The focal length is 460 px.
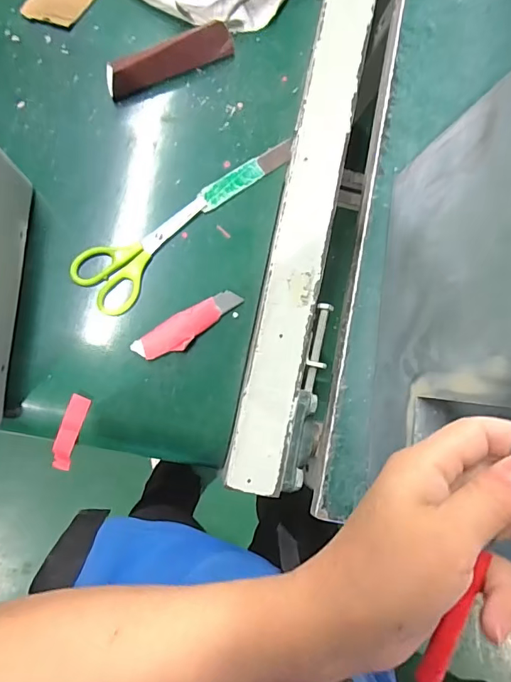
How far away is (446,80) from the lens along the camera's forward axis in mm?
466

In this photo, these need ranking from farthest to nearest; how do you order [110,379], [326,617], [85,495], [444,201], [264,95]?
[85,495], [264,95], [110,379], [444,201], [326,617]

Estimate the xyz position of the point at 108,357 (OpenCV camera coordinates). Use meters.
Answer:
(-0.124, 0.014, 0.388)

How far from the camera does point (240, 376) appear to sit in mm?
413

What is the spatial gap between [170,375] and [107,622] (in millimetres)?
234

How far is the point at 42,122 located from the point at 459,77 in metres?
0.41

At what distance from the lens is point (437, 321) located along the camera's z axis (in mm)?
338

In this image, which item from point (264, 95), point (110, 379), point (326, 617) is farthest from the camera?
point (264, 95)

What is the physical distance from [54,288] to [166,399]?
0.13 m

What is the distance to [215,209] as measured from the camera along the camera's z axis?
414 millimetres

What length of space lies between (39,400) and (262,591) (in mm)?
283

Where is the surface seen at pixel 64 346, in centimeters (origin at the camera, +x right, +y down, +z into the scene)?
(-15.9, 0.5, 38.4)

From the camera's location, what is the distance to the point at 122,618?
0.18 m

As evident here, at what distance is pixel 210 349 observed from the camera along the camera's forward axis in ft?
1.34

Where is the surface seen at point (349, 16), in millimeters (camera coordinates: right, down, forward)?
(90, -312, 441)

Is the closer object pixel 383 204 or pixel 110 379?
pixel 110 379

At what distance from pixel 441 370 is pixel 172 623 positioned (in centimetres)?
23.8

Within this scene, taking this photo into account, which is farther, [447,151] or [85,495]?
[85,495]

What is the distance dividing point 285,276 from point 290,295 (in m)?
0.02

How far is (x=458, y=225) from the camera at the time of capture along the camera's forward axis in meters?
0.32

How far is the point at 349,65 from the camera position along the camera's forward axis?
0.44 m

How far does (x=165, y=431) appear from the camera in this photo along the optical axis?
0.40 meters

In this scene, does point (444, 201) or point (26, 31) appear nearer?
point (444, 201)
